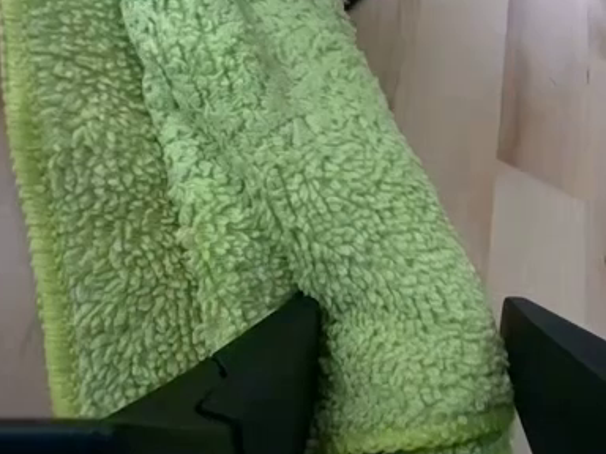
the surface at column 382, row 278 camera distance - 10 cm
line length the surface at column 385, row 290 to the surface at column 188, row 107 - 5 cm
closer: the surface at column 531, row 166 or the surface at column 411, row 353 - the surface at column 411, row 353
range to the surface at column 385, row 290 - 10 cm
